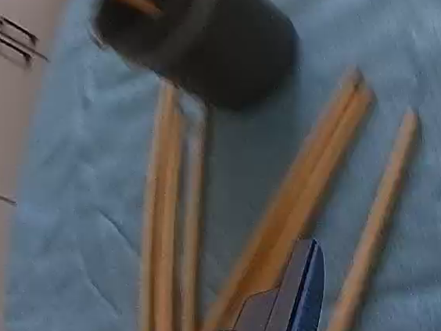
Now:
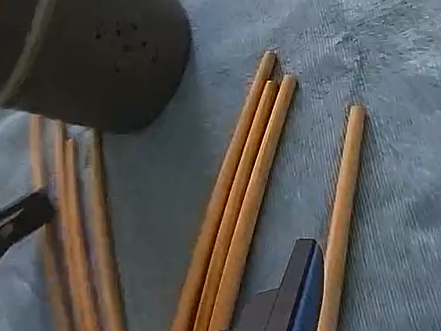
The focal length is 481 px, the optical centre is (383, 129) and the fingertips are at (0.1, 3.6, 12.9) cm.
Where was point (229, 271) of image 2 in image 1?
[292, 226]
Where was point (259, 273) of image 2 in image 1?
[322, 229]
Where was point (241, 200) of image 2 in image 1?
[313, 171]
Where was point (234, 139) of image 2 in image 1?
[317, 125]
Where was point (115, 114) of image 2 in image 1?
[228, 95]
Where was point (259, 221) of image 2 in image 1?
[328, 188]
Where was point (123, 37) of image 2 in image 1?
[247, 41]
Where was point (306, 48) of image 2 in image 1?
[382, 69]
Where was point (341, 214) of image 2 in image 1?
[387, 188]
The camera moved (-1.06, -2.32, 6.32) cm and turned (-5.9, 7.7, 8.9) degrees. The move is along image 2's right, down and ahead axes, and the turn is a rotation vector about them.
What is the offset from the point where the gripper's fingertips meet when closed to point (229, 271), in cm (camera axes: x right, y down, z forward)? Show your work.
Same point in image 1: (292, 226)
Lens distortion: too large to triangulate
Depth by eye ≈ 16.5 cm
Right of the camera ≈ -5.6 cm
Down from the camera ≈ 5.2 cm
Offset = (right, down, depth) − fingertips = (-5.6, 5.2, 16.5) − (0.1, 3.6, 12.9) = (-5.7, 1.6, 3.6) cm
Is that point where the fingertips would close? no
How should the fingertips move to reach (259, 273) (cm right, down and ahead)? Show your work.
Same point in image 1: (322, 229)
Lens distortion: too large to triangulate
Depth by eye ≈ 16.7 cm
Right of the camera ≈ -4.5 cm
Down from the camera ≈ 5.3 cm
Offset = (right, down, depth) − fingertips = (-4.5, 5.3, 16.7) − (0.1, 3.6, 12.9) = (-4.6, 1.7, 3.8) cm
Is that point where the fingertips would close? no
